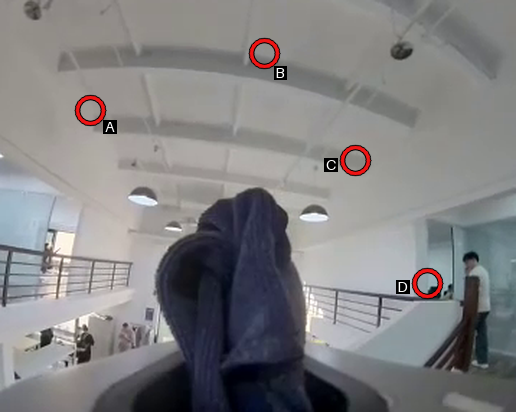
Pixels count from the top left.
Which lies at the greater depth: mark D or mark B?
Mark D
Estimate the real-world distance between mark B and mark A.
Approx. 10 ft
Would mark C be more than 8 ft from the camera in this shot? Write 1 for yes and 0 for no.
1
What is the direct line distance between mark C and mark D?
Approx. 8 ft
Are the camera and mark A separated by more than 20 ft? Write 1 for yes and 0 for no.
0
